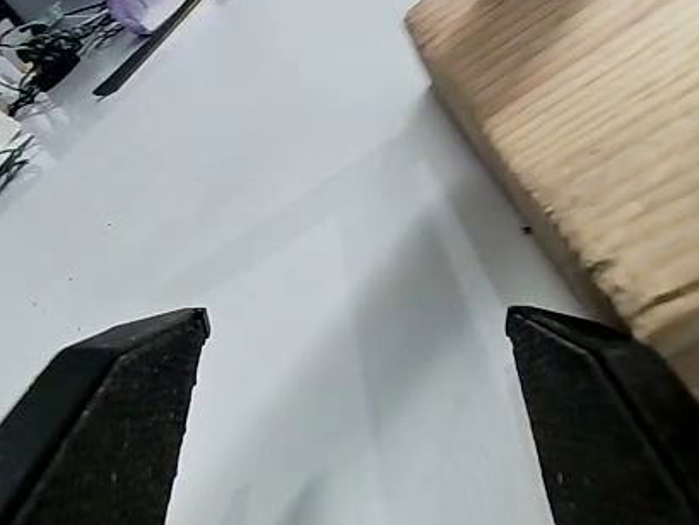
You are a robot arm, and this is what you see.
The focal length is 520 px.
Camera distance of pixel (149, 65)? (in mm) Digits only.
557
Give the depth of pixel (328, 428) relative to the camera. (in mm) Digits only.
125
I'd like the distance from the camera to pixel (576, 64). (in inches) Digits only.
4.8
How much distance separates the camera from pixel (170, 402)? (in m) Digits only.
0.085
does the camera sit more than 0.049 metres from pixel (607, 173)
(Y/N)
Y
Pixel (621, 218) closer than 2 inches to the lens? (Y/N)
N
